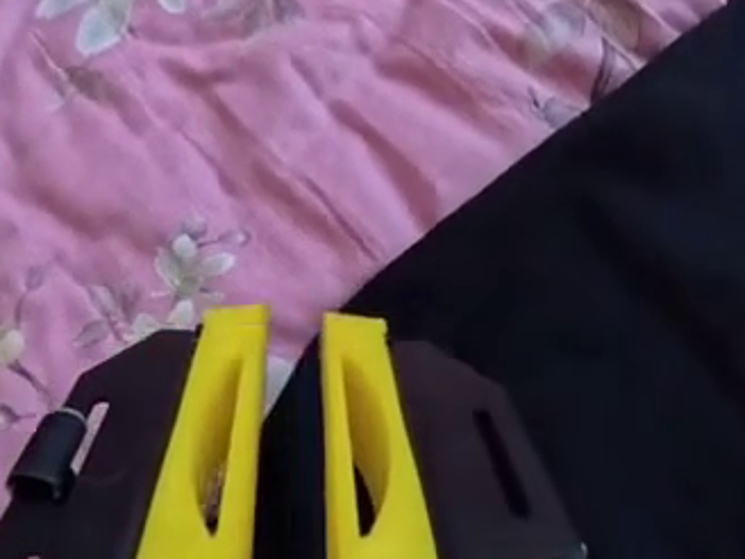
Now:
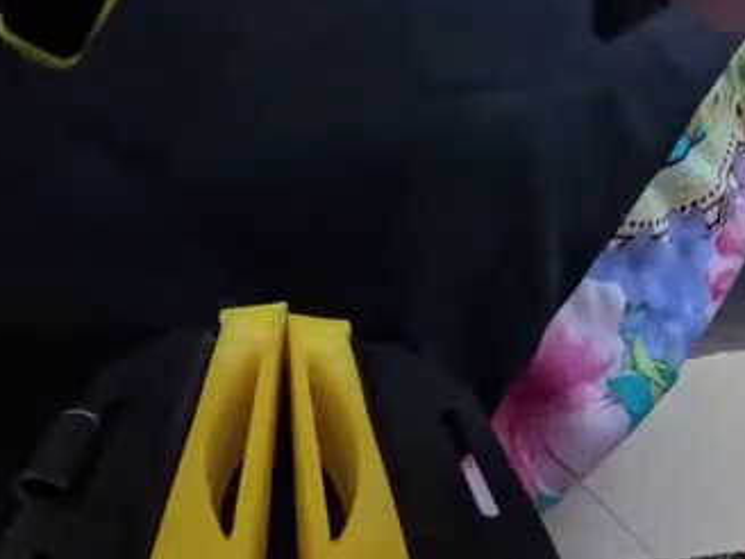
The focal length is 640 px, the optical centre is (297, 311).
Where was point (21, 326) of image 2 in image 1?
[670, 487]
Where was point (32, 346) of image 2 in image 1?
[676, 501]
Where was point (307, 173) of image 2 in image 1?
out of view
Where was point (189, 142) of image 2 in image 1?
out of view
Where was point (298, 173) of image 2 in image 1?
out of view
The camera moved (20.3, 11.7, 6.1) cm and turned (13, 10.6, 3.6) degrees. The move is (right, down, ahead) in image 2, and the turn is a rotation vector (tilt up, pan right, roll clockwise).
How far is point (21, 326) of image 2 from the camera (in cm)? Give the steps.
Match in image 1: (670, 487)
Lens distortion: too large to triangulate
Depth by eye ~ 18.2 cm
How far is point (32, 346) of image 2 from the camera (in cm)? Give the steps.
Match in image 1: (676, 501)
Lens distortion: too large to triangulate
Depth by eye ~ 18.1 cm
